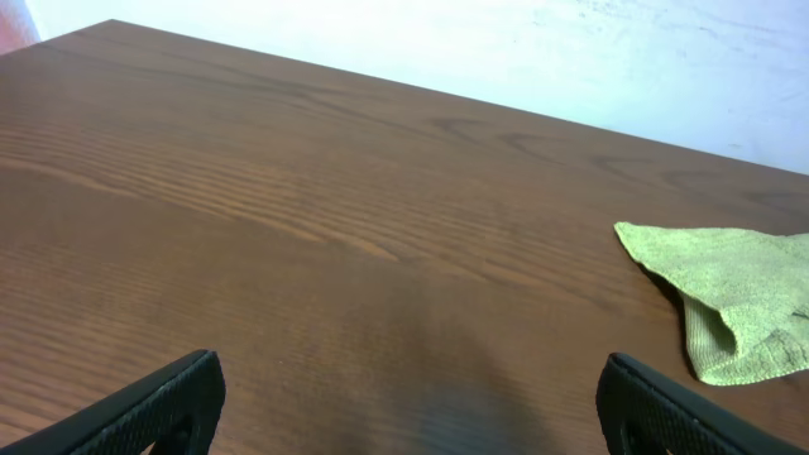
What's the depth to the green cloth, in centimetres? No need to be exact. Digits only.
36

